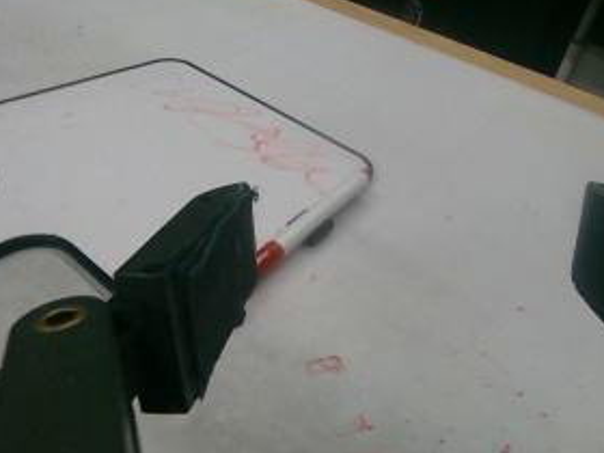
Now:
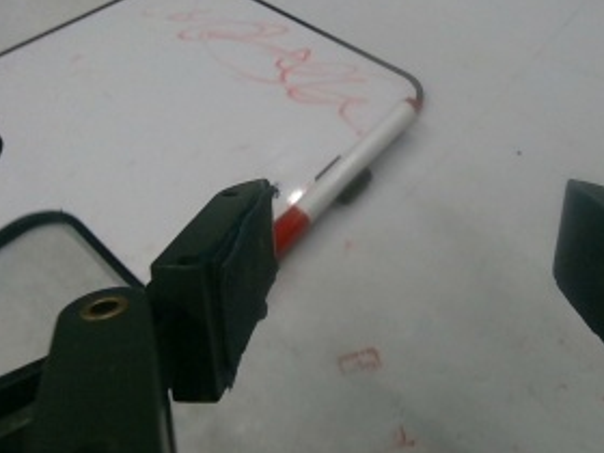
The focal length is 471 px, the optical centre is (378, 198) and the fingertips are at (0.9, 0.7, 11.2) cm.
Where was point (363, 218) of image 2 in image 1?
[326, 258]
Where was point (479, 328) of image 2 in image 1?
[424, 343]
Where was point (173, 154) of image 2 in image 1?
[161, 197]
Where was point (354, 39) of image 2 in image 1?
[317, 125]
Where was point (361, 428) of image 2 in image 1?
[327, 416]
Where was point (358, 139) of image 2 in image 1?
[321, 197]
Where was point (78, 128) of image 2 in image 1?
[71, 170]
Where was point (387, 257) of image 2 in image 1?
[346, 288]
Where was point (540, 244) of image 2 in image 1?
[468, 284]
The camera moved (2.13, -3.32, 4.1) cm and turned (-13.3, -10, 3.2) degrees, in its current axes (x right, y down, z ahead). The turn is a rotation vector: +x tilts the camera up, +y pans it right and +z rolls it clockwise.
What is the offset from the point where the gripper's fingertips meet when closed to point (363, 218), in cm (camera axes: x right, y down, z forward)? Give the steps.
Match in image 1: (326, 258)
Lens distortion: small
Corrected for the turn = (326, 258) rotated by (13.3, 10, -3.2) degrees = (409, 148)
Parallax in y = 148 - 218 = -70 px
Pixels from centre = 148 - 198 = -50 px
Depth = (focal length * move down - pixels from centre * move ahead) / parallax = (471 * (-3.32) - (-50) * 4.1) / (-70) = (-1563.72 - (-205)) / (-70) = -1358.72 / (-70) = 19.4 cm
Right of the camera = (x - centre x) * depth / focal length = (363 - 378) * 19.4 / 471 = -0.6 cm
Down from the camera = (y - centre y) * depth / focal length = (218 - 198) * 19.4 / 471 = 0.8 cm
From the fingertips = (right, down, depth) - fingertips = (-0.6, 0.8, 19.4) - (0.9, 0.7, 11.2) = (-1.5, 0.1, 8.2) cm
Would closing now pinch that exact spot? no
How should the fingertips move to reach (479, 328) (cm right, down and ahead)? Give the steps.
Match in image 1: (424, 343)
Lens distortion: small
Corrected for the turn = (424, 343) rotated by (13.3, 10, -3.2) degrees = (511, 227)
Parallax in y = 227 - 328 = -101 px
Pixels from centre = 227 - 198 = 29 px
Depth = (focal length * move down - pixels from centre * move ahead) / parallax = (471 * (-3.32) - 29 * 4.1) / (-101) = (-1563.72 - 118.9) / (-101) = -1682.62 / (-101) = 16.7 cm
Right of the camera = (x - centre x) * depth / focal length = (479 - 378) * 16.7 / 471 = 3.6 cm
Down from the camera = (y - centre y) * depth / focal length = (328 - 198) * 16.7 / 471 = 4.6 cm
From the fingertips = (right, down, depth) - fingertips = (3.6, 4.6, 16.7) - (0.9, 0.7, 11.2) = (2.7, 3.9, 5.5) cm
Would closing now pinch that exact spot? no
